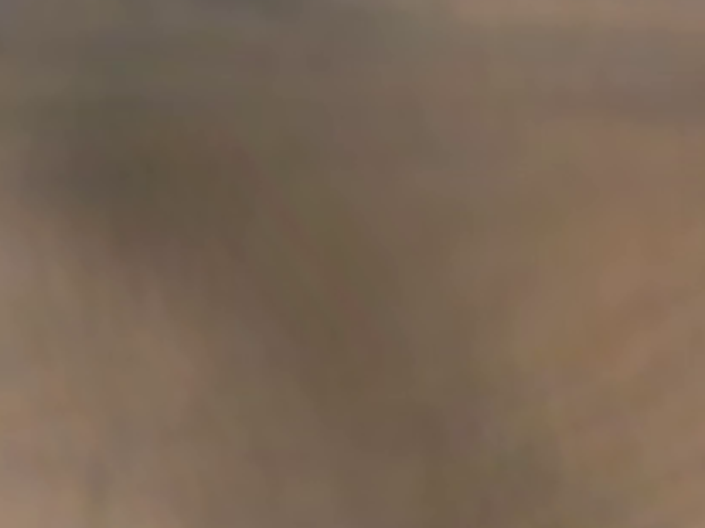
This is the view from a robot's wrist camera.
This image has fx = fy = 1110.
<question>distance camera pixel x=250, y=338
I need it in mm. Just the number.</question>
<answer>356</answer>
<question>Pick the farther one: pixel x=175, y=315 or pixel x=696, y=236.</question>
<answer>pixel x=696, y=236</answer>
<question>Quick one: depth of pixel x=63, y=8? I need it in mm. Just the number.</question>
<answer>371</answer>
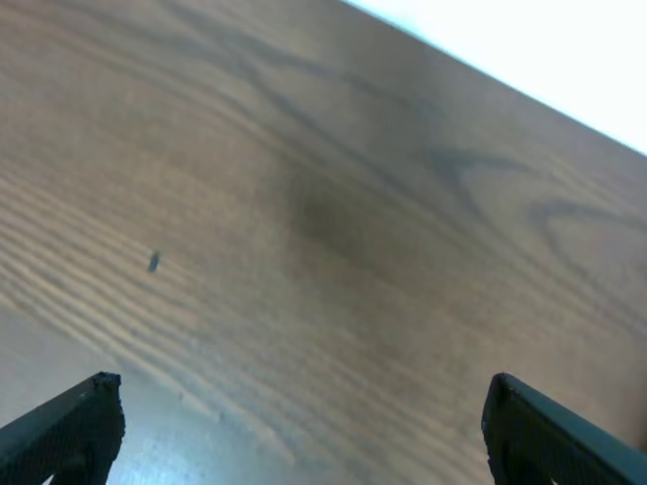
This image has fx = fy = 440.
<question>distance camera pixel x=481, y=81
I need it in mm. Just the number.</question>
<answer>389</answer>
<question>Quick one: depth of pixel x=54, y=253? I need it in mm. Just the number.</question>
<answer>300</answer>
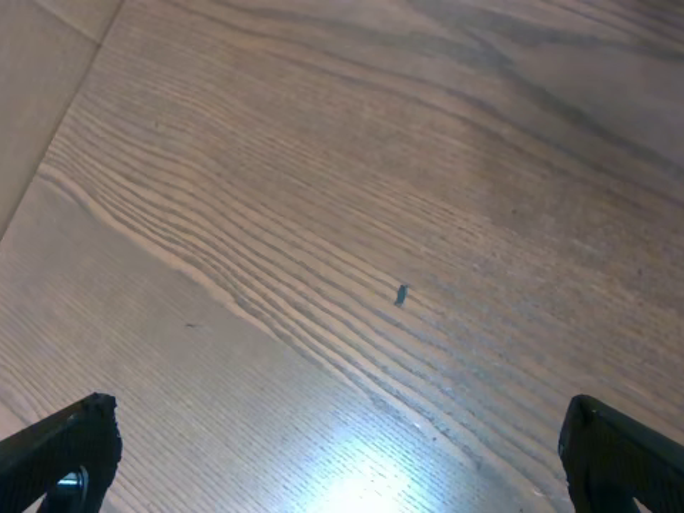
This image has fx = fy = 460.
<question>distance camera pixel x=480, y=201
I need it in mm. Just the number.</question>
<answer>314</answer>
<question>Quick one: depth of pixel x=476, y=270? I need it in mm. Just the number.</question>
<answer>309</answer>
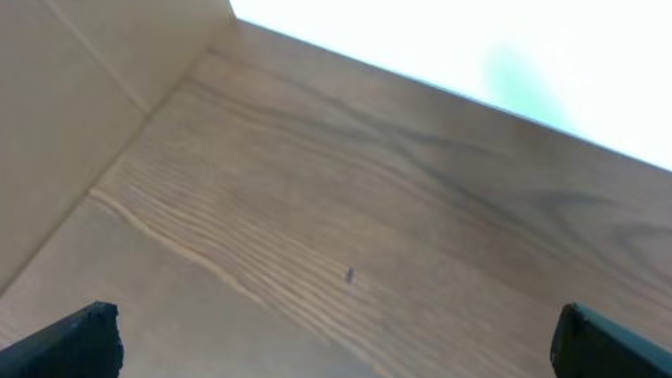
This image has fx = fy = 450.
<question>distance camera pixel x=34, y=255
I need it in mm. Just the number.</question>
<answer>563</answer>
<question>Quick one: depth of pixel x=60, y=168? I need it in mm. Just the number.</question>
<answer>542</answer>
